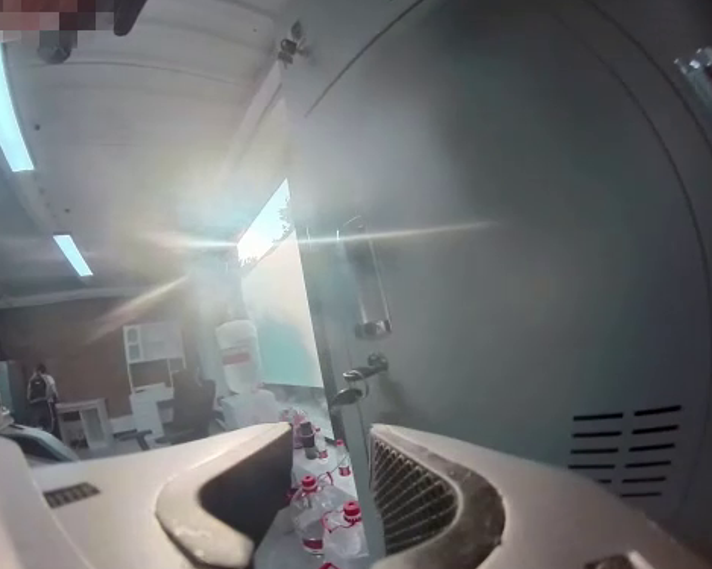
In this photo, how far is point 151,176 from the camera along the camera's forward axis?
5.262ft

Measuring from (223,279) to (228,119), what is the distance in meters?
2.367

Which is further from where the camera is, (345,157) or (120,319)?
(120,319)

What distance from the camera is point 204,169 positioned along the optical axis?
5.914 feet

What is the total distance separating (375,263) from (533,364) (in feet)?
0.438

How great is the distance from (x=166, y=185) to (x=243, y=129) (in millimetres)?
1047

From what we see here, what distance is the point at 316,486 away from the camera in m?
0.765

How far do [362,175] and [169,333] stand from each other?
150.02 inches

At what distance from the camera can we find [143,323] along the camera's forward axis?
8.272ft

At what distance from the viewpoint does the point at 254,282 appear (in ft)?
7.989

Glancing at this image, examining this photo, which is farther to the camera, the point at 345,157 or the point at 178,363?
the point at 178,363

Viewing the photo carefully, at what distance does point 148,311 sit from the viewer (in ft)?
8.530

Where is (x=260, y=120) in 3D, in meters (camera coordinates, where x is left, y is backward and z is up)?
(0.682, -1.492, 1.269)

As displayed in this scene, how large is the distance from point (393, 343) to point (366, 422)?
8.9cm

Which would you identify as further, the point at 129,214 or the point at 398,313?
the point at 129,214

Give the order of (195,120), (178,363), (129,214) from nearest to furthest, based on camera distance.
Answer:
(195,120) → (129,214) → (178,363)

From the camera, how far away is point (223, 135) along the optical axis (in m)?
1.574

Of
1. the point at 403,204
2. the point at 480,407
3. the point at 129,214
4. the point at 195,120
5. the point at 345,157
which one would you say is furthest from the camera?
the point at 129,214

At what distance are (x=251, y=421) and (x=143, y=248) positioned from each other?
2968 mm

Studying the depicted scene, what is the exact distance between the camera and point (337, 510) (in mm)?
679

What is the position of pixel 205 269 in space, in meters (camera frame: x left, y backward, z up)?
(2.315, -3.138, 0.294)

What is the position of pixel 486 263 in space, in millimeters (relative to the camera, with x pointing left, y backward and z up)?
(-79, -133, 14)

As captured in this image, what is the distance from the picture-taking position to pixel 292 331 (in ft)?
5.946
